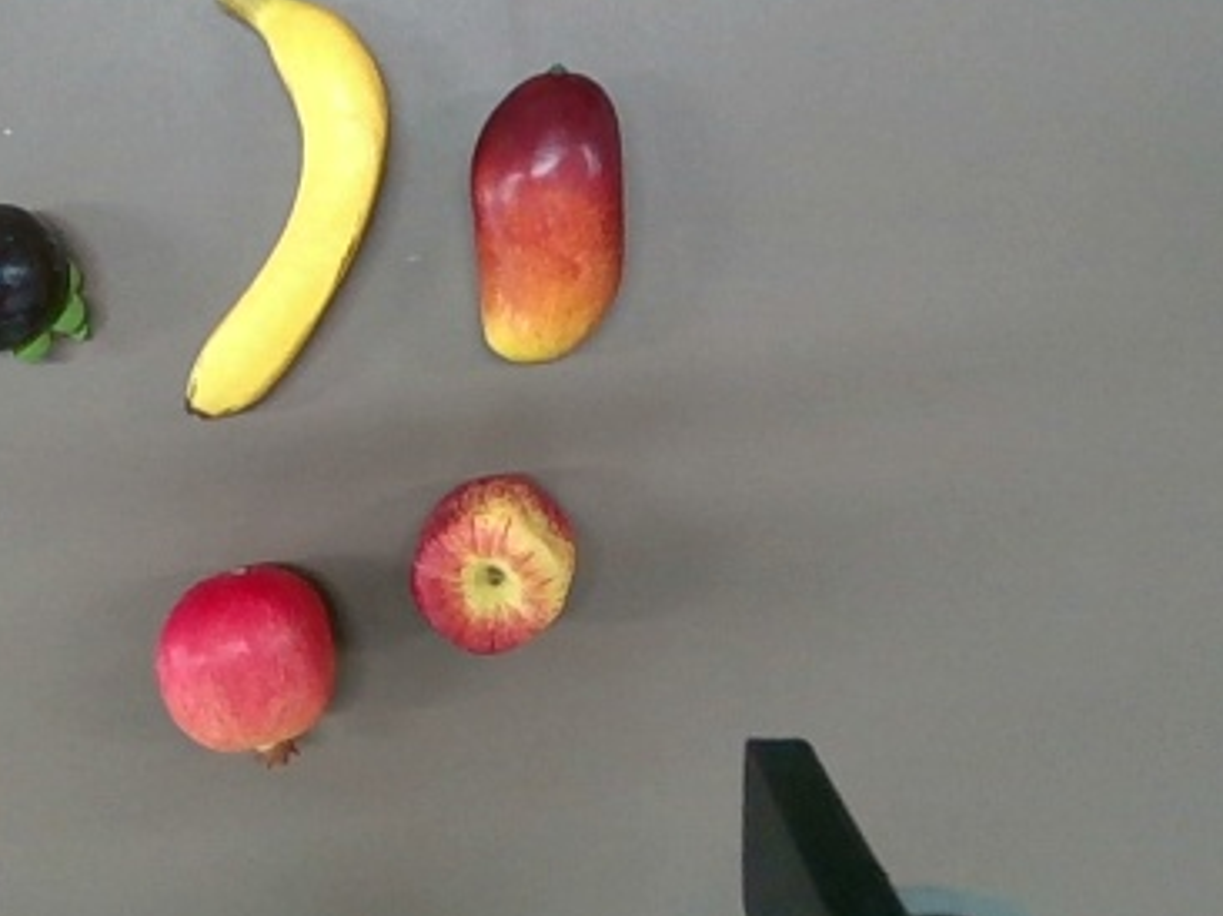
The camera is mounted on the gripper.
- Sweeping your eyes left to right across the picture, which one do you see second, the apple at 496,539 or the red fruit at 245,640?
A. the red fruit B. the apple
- B
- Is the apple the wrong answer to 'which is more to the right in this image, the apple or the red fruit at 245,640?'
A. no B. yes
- A
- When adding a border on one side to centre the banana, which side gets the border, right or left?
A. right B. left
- B
